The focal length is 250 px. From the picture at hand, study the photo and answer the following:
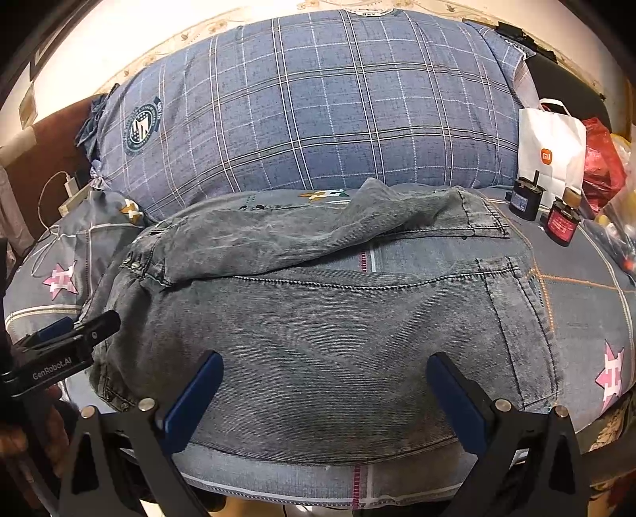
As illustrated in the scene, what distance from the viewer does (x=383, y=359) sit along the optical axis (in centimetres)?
18.8

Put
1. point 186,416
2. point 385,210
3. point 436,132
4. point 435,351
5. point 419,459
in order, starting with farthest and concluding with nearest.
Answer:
1. point 436,132
2. point 385,210
3. point 435,351
4. point 419,459
5. point 186,416

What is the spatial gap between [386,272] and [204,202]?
17.04 inches

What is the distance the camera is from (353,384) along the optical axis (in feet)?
0.590

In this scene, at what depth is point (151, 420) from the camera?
5.5 cm

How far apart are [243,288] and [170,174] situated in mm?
425

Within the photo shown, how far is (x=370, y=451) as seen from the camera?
14.8cm

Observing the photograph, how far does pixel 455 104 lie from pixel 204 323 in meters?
0.585

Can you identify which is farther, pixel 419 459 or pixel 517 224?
pixel 517 224

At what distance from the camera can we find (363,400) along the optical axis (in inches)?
6.72

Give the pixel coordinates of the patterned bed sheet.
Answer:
[588,302]

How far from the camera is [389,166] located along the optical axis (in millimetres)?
443

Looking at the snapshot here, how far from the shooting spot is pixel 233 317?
232 mm

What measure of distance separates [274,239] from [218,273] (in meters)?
0.077

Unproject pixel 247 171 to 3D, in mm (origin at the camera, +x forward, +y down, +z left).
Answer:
(463, -228, 155)

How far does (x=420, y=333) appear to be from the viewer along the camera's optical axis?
0.640ft

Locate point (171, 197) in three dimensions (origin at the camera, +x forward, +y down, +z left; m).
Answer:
(0.492, -0.200, 0.367)

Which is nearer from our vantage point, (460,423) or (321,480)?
(460,423)
